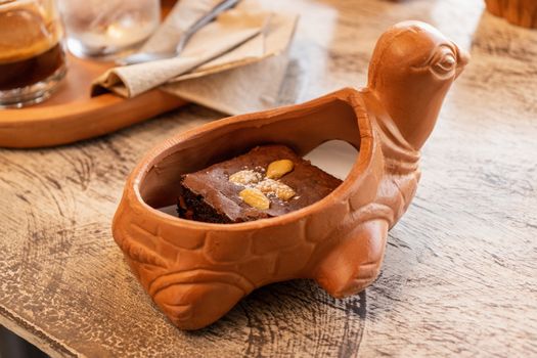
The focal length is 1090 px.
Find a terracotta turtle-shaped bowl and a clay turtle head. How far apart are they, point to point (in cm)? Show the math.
Terracotta turtle-shaped bowl: pixel (303, 233), depth ≈ 46.4 cm
Clay turtle head: pixel (414, 76), depth ≈ 49.1 cm
Offset in the image plane ≈ 8.6 cm
Depth offset = 49.1 - 46.4 = 2.7 cm
Straight-line distance = √(offset in the image plane² + depth offset²) = √(8.6² + 2.7²) = 9.0 cm
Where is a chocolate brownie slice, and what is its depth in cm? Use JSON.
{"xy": [254, 186], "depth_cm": 49.4}
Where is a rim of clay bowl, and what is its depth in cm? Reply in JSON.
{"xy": [275, 113], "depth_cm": 52.0}
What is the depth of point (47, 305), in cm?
50.0
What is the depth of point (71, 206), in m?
0.565
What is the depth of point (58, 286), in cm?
51.0
